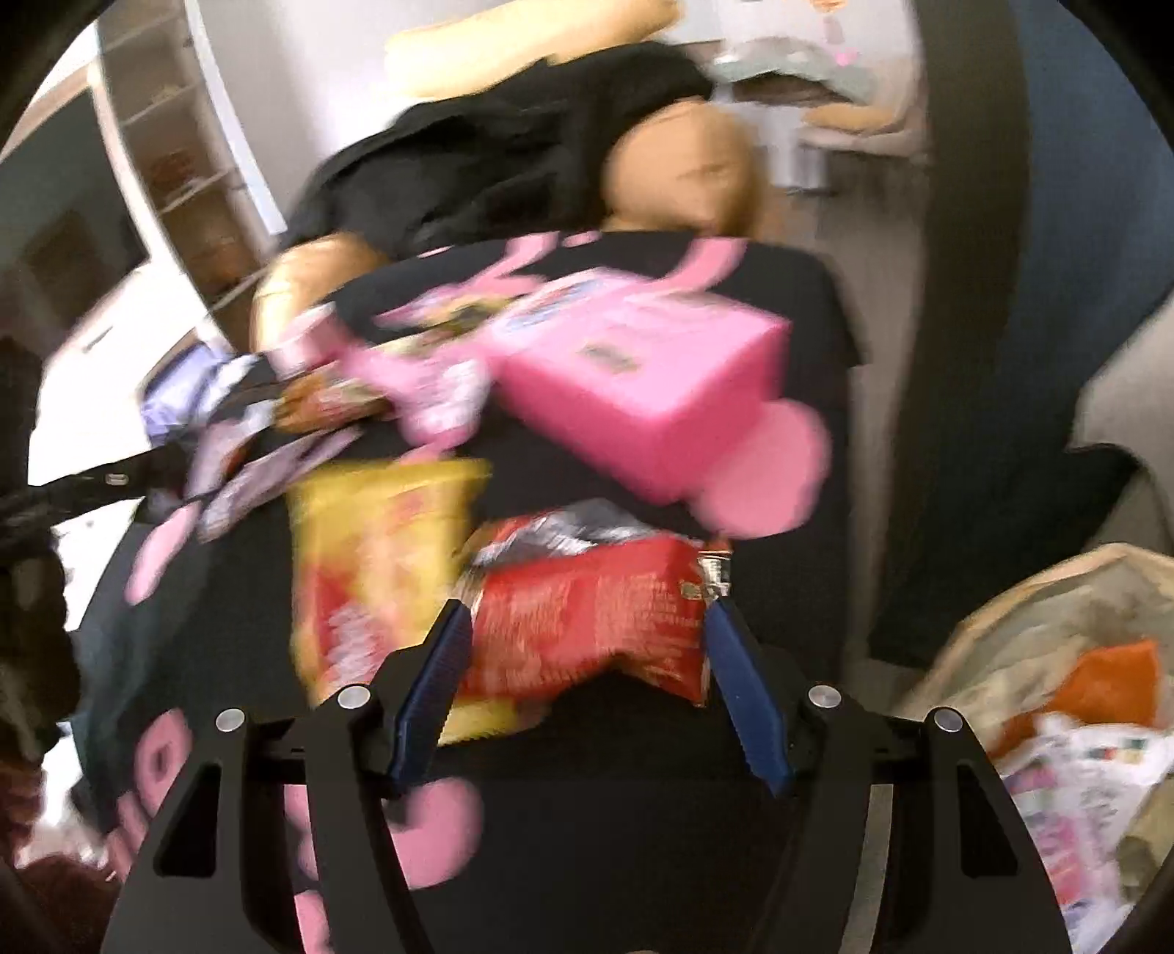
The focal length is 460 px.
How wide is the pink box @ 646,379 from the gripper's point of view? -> 7.9 cm
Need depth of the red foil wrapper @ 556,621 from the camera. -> 11.9 cm
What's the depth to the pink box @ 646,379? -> 14.3 cm
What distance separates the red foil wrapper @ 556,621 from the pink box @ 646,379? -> 8.0 cm
